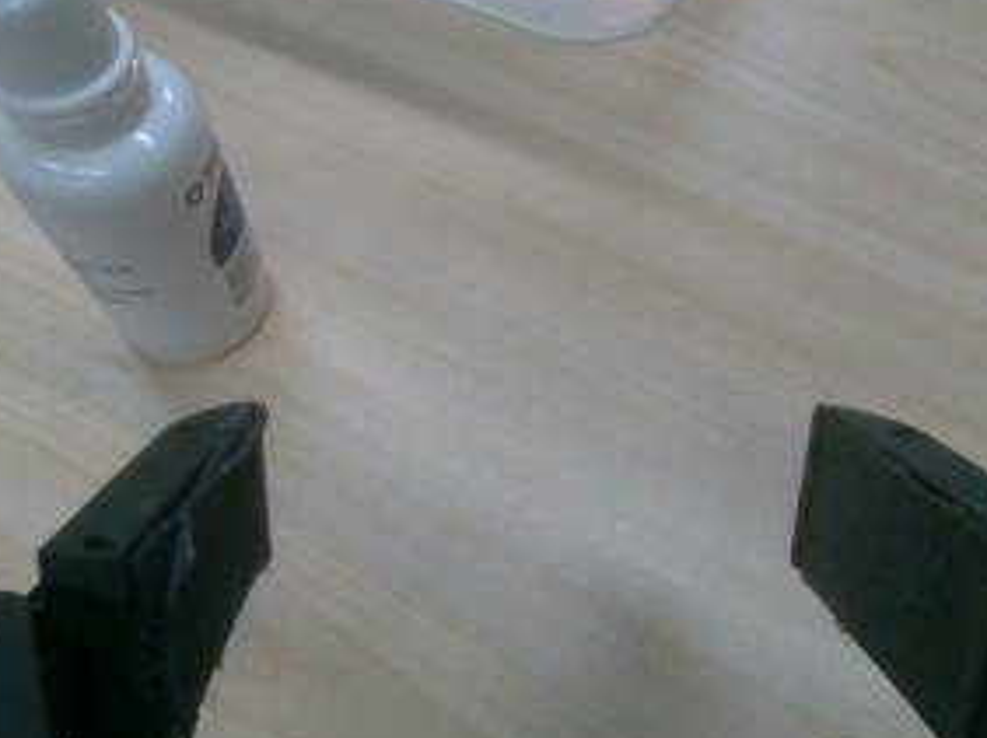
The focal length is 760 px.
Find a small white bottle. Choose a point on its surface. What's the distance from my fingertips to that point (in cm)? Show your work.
Where the fingertips would meet: pixel (520, 439), depth ≈ 11.2 cm
Small white bottle: pixel (113, 173), depth ≈ 10.5 cm
Ahead = object depth - fingertip depth = 10.5 - 11.2 = -0.7 cm
Right of the fingertips ≈ -5.7 cm
Down from the fingertips ≈ -3.7 cm
Straight-line distance = √(ahead² + right² + down²) = √((-0.7)² + (-5.7)² + (-3.7)²) = 6.8 cm
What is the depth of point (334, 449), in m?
0.14
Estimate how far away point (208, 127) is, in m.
0.11
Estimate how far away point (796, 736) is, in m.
0.12
